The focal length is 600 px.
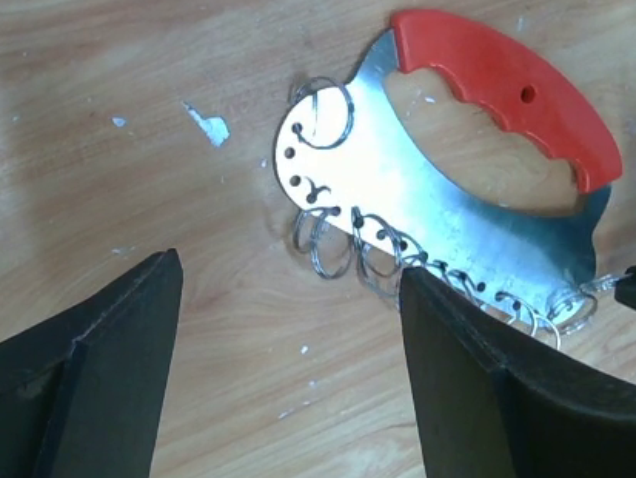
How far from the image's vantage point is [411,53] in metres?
0.20

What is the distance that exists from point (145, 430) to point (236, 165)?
95mm

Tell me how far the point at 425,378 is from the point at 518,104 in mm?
141

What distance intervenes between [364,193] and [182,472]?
0.12 meters

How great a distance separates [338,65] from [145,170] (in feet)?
0.23

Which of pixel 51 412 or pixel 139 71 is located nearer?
pixel 51 412

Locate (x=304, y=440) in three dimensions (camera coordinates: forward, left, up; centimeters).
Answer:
(23.1, 0.5, -7.5)

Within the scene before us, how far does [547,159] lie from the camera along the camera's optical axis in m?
0.24

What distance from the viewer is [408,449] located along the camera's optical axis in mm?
251

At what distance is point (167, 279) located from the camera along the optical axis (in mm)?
136

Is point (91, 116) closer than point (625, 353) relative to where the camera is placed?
Yes

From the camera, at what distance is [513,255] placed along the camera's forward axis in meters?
0.24

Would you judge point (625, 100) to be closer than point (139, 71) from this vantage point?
No

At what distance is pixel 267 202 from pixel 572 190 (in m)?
0.13

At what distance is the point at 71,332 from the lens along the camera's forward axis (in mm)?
95

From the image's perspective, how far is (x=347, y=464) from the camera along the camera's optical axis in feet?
0.79

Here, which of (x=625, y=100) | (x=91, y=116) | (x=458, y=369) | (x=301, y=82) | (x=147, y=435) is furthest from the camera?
(x=625, y=100)

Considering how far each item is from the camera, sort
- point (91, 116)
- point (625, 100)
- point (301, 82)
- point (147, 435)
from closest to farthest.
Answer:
point (147, 435), point (91, 116), point (301, 82), point (625, 100)

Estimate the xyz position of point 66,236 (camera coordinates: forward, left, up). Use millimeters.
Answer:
(178, 76, 1)

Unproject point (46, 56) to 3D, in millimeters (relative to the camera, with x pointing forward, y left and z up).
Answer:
(163, 77, 52)

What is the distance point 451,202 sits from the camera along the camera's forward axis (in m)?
0.23

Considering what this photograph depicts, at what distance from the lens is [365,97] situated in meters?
0.20

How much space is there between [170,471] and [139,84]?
0.435ft
